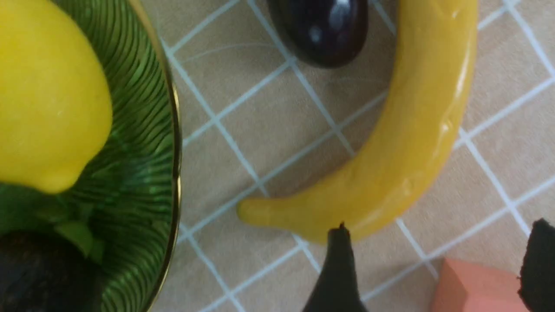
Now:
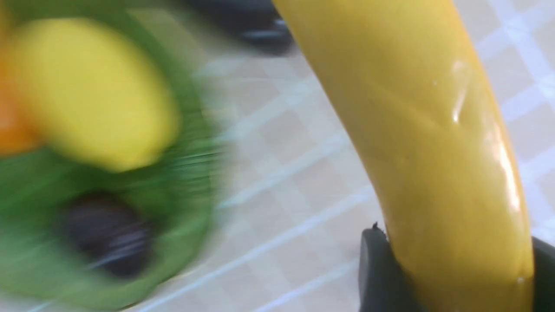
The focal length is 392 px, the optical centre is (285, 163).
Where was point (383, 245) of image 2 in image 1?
on the gripper
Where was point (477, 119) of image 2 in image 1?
moved
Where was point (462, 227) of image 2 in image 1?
moved
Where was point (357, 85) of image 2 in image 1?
moved
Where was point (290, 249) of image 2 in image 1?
[283, 274]
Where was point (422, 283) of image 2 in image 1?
moved
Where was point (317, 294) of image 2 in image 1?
out of view
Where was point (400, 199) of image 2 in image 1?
moved
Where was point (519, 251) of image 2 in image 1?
on the gripper
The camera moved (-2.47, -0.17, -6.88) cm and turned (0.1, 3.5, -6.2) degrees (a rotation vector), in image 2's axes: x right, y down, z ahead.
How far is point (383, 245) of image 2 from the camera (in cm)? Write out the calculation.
Same point in image 1: it moves with the camera, so can't triangulate
Depth by eye ≈ 9.9 cm
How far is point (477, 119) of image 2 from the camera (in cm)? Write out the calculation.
Same point in image 1: it moved, so can't triangulate
Depth by eye ≈ 7.4 cm
